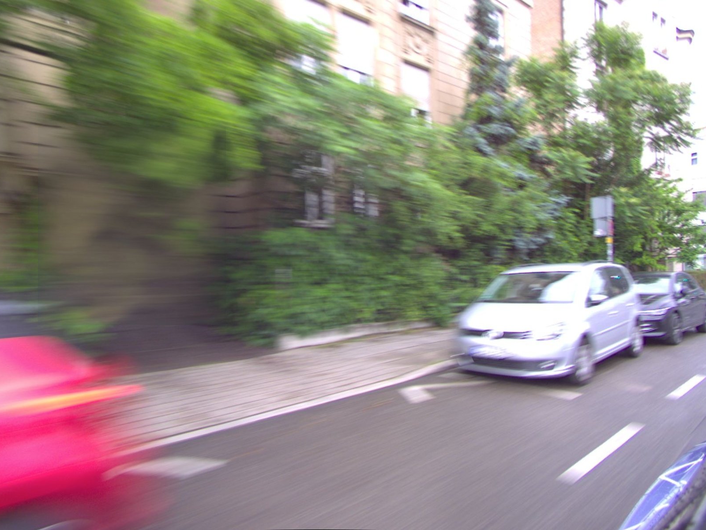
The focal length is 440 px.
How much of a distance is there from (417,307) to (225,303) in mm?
4453

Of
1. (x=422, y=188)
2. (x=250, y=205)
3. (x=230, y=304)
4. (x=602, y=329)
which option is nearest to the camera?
(x=602, y=329)

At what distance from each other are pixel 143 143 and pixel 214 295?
4547 millimetres

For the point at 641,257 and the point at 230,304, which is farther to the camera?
the point at 641,257

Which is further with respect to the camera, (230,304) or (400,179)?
(230,304)

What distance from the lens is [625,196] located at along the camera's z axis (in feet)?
48.0

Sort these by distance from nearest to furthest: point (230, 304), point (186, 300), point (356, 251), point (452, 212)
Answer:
point (356, 251) → point (230, 304) → point (452, 212) → point (186, 300)

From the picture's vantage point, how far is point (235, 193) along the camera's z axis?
10913 mm

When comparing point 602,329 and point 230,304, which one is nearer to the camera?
point 602,329

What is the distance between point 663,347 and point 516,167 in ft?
19.0

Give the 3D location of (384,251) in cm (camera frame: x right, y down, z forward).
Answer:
(68, -29, 982)

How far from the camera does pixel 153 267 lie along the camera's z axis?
1442 centimetres

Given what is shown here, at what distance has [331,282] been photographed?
863 centimetres

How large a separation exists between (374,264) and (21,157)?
22.4ft

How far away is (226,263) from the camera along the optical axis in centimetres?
915

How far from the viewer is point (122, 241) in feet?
56.8

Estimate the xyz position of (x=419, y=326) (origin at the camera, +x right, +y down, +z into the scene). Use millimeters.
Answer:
(1549, 1389, 10467)

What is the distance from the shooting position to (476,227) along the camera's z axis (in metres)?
11.8

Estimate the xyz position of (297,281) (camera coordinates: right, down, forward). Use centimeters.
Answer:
(-103, 29, 800)

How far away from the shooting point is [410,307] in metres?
10.3

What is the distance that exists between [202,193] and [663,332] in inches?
409

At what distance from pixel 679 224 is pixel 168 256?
2565 centimetres

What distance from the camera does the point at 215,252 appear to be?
9.44m
